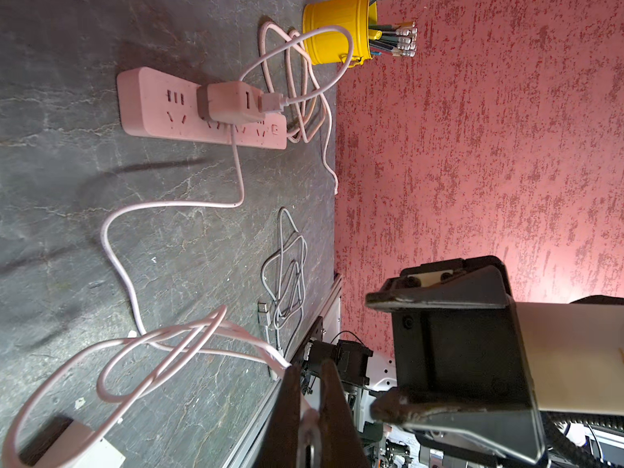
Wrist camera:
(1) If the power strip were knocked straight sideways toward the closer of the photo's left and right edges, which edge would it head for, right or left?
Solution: Left
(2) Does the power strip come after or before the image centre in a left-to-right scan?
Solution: Before
